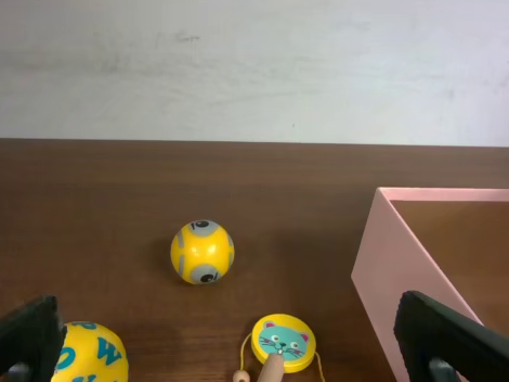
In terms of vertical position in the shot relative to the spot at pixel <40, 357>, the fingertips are further up.
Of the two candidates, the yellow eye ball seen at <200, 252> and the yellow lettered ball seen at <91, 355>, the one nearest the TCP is the yellow lettered ball.
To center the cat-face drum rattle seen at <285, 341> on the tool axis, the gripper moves 41 mm to the right and 154 mm down.
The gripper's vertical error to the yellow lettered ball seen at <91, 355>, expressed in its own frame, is 109 mm down.
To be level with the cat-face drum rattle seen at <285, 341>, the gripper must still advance 121 mm.
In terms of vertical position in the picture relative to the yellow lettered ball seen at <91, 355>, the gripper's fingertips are further up.
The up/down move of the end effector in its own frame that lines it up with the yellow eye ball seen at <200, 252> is 112 mm down.
